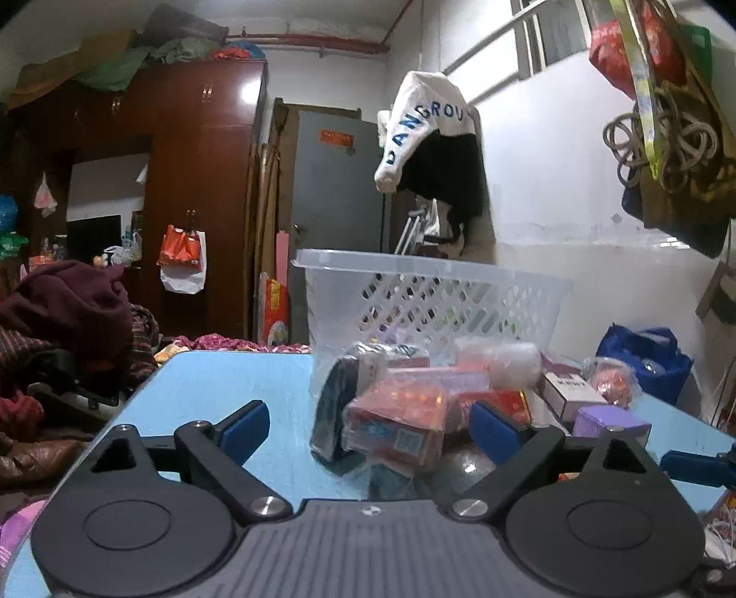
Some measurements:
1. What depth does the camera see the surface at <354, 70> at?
It's about 8.4 ft away.
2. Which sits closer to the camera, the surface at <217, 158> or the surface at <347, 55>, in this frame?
The surface at <217, 158>, it seems.
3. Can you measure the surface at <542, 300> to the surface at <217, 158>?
Somewhere around 7.9 ft.
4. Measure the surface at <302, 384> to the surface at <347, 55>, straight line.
Roughly 11.2 ft in a straight line.
